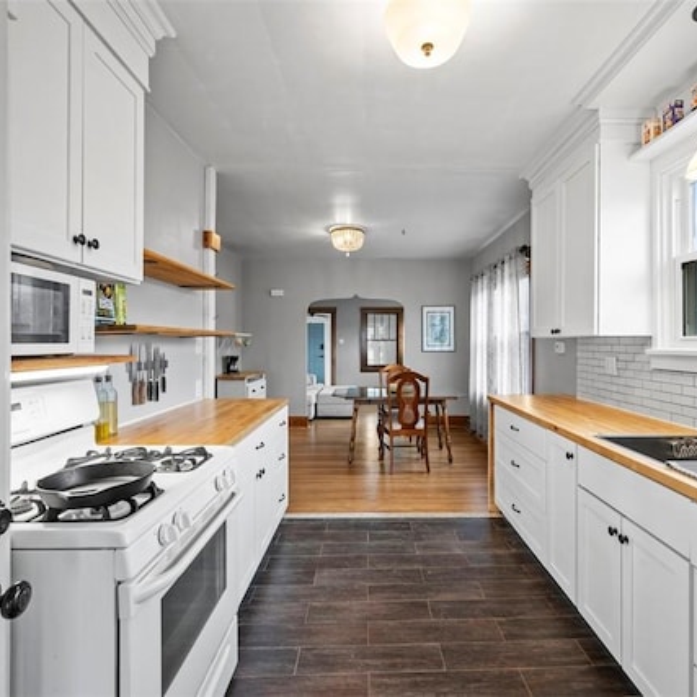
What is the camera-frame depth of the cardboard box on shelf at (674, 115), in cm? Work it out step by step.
Edges: (683, 99), (665, 128)
True size parallel to the image plane ≈ 16.9 cm
Apparent size = sqrt((683 - 665)^2 + (128 - 99)^2) = 34 px
Focal length ≈ 470 px
Depth = focal length * true size / apparent size = 470 * 16.9 / 34 = 233.6 cm
